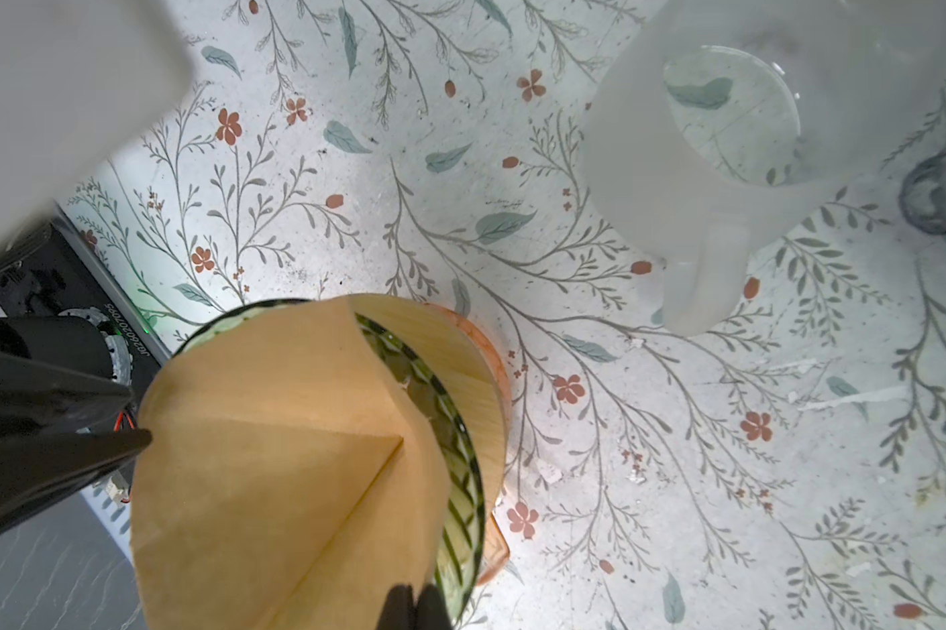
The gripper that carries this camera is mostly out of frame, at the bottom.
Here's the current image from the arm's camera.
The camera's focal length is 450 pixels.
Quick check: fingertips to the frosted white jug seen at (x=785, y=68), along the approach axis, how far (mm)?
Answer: 170 millimeters.
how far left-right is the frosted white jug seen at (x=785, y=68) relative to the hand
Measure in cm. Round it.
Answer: Right 17 centimeters.
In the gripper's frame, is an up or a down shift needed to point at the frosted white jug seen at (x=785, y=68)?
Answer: Up.
